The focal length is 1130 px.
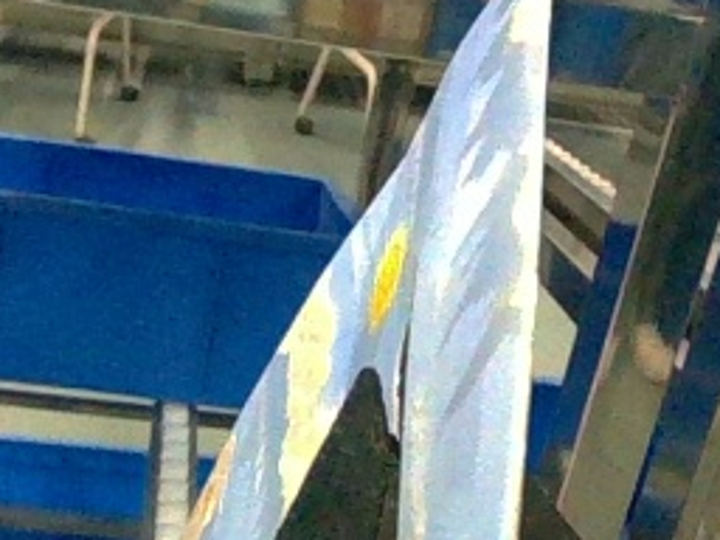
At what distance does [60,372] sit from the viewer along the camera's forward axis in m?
1.010

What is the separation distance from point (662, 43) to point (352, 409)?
43.8 cm

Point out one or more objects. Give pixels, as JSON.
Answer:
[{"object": "bag", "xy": [473, 201]}]

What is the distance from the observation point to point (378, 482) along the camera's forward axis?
0.083m

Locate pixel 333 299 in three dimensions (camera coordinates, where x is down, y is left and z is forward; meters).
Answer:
(0.003, 0.003, 0.140)

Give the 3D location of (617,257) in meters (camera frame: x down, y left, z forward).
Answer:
(-0.007, -0.124, 0.555)

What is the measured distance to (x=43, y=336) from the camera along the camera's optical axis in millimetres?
997

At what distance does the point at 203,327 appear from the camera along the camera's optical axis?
3.322 ft

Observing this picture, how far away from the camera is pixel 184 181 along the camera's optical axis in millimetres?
1268

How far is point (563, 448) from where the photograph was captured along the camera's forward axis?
0.590 metres

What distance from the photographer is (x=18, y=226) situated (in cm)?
96.1

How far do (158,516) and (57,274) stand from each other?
260 mm

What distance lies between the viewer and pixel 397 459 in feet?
0.285
